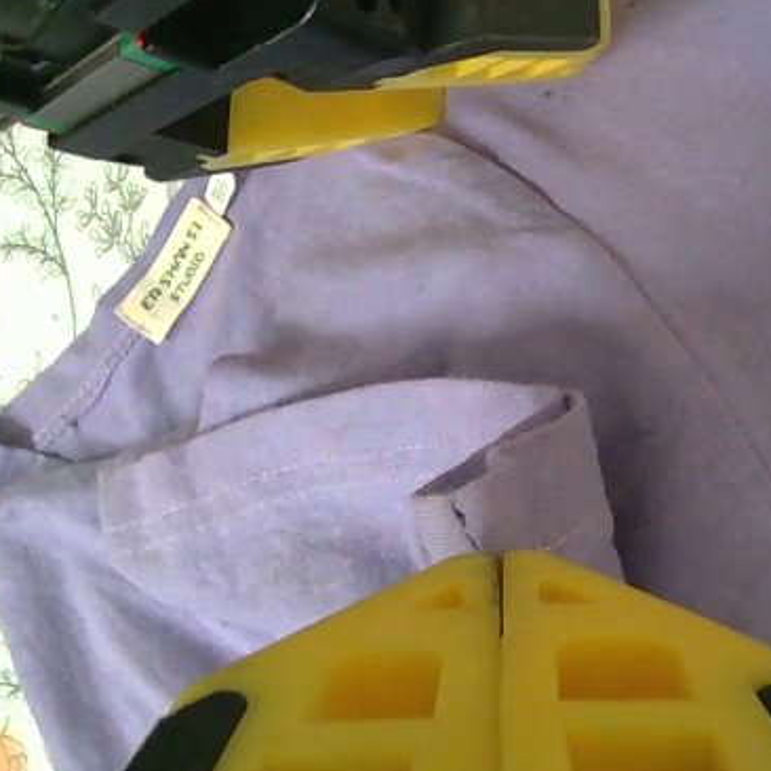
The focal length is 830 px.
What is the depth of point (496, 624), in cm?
7.4
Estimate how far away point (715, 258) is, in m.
0.164
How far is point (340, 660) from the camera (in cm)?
7.0
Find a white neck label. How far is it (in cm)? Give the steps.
Position in the image: (171, 283)
Endpoints: (136, 329), (216, 213)
Span in pixels = sqrt((216 - 136)**2 + (329 - 213)**2) = 141 px
Actual span ~ 4.2 cm
Distance from the camera = focal length * actual span / span in pixels = 830 * 4.2 / 141 = 24.7 cm
